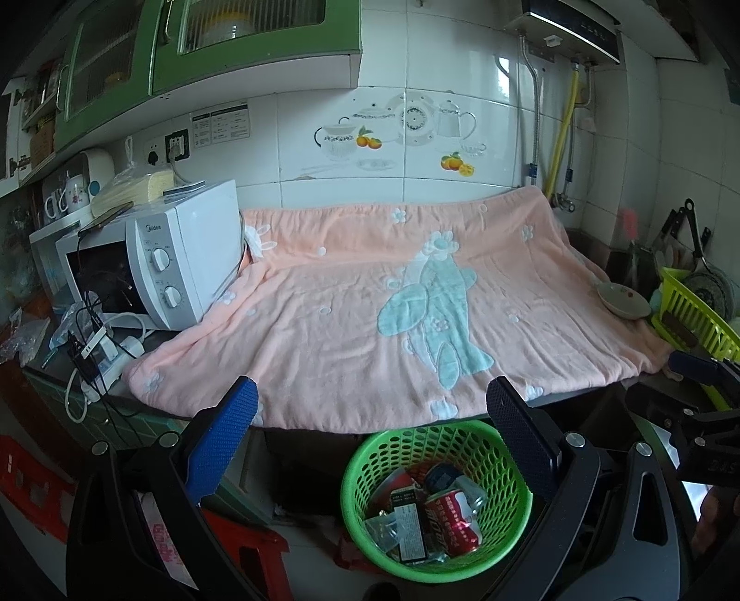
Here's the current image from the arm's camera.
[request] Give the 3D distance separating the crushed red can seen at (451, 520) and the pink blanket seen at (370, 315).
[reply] 39.2 cm
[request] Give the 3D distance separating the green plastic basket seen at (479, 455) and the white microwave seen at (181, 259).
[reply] 60.4 cm
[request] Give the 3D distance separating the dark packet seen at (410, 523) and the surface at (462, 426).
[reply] 17.9 cm
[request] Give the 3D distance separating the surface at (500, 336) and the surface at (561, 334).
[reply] 14.7 cm
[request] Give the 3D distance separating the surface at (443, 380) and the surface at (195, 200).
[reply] 52.6 cm
